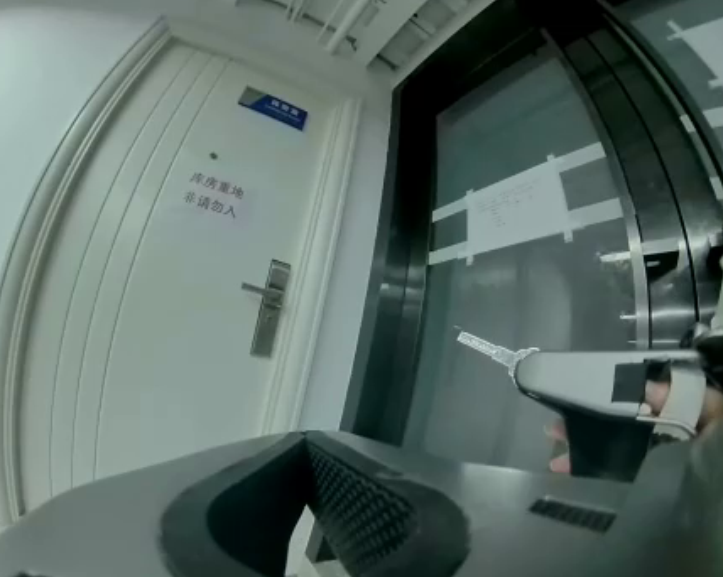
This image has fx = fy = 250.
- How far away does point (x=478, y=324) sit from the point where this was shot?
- Point (x=478, y=324) is at a depth of 74.5cm.
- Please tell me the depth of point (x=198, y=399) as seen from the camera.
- Judging by eye, point (x=198, y=399) is 63.5cm from the camera.
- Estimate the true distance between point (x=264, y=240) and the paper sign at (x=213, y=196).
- Taking depth into account, point (x=264, y=240) and the paper sign at (x=213, y=196) are 23.1cm apart.
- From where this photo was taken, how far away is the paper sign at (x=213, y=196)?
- Judging by eye, the paper sign at (x=213, y=196) is 73.8cm from the camera.
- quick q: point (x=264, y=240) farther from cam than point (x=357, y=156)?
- No.
